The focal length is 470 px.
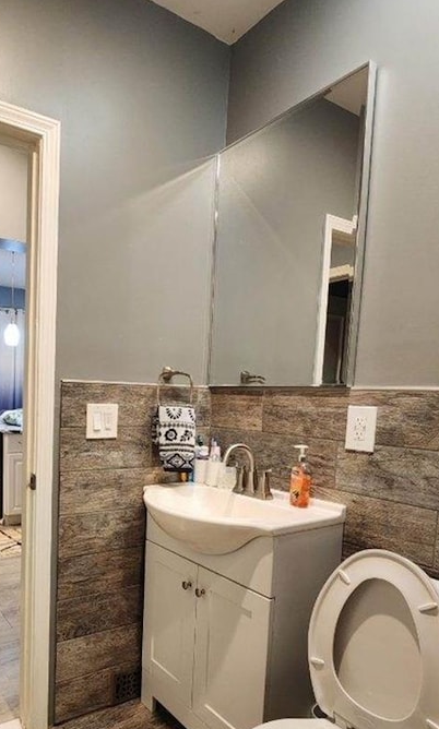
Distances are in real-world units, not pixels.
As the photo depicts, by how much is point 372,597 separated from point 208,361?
1.21 meters

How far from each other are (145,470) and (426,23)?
5.30 ft

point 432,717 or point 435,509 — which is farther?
point 435,509

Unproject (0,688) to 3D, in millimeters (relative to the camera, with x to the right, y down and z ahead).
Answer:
(-916, 1355, 1718)

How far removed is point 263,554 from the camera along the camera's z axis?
1232 mm

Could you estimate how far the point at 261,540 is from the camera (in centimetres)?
124

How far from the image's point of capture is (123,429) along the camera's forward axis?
5.77 feet

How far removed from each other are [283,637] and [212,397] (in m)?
1.04

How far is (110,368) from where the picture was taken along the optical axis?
1764mm

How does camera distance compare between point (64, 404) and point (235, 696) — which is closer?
point (235, 696)

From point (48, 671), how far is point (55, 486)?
27.1 inches

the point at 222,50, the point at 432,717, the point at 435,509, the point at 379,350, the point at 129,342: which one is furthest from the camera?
the point at 222,50

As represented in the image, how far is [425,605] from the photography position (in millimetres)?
957

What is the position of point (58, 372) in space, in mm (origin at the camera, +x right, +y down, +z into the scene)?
(-570, 41, 1637)

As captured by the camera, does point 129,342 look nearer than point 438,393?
No

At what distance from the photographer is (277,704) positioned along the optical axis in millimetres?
1201

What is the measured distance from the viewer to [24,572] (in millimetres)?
1551

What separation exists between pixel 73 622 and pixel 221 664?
0.61 metres

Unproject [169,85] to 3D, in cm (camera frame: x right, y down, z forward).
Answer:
(-20, -105, 201)

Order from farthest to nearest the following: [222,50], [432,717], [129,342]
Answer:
[222,50], [129,342], [432,717]

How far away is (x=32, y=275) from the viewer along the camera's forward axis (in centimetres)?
163

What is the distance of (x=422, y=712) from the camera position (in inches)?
35.6

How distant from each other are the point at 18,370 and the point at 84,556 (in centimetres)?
479
